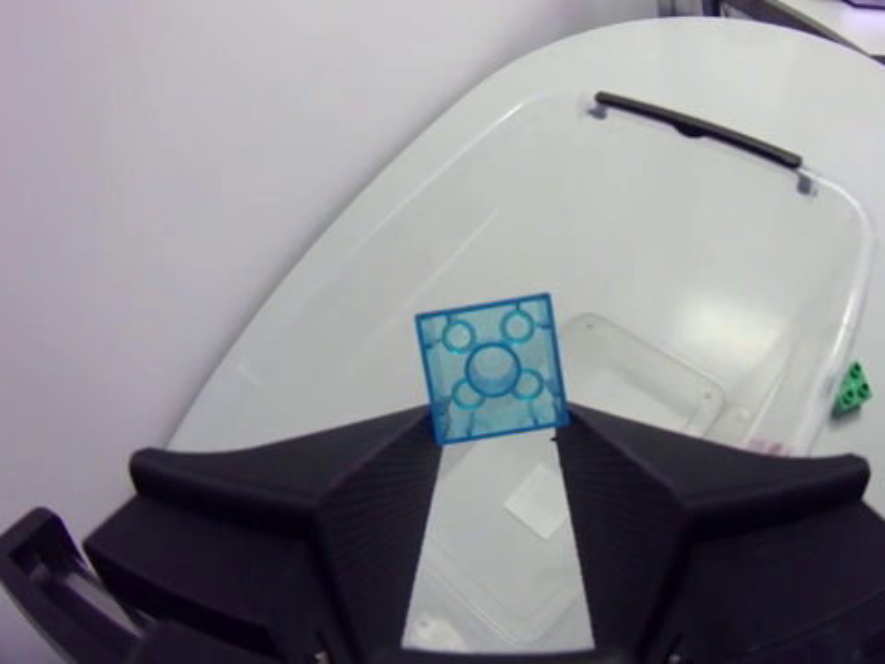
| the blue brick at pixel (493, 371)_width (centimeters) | 3 |
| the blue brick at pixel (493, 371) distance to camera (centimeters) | 10 |
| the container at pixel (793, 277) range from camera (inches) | 12 |
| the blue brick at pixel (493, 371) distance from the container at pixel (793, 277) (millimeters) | 320 |
